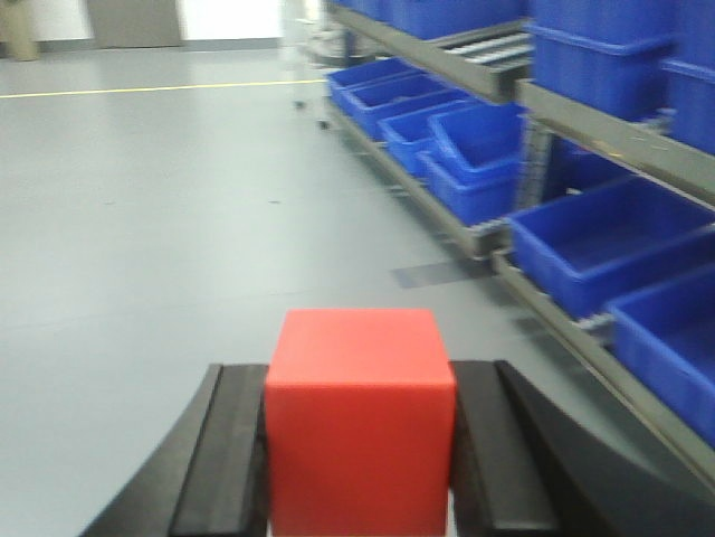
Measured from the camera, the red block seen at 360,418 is 3.8 inches away.
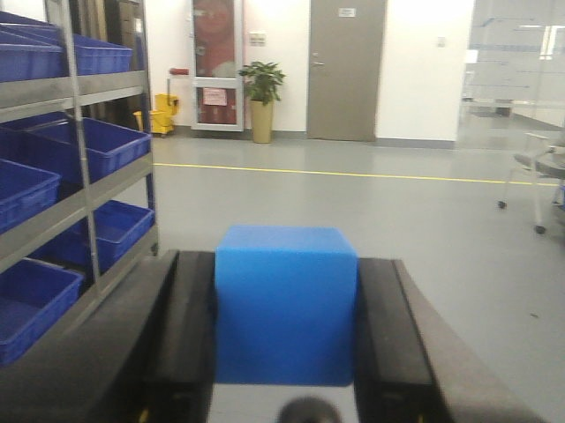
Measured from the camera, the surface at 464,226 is 109.9 inches away.
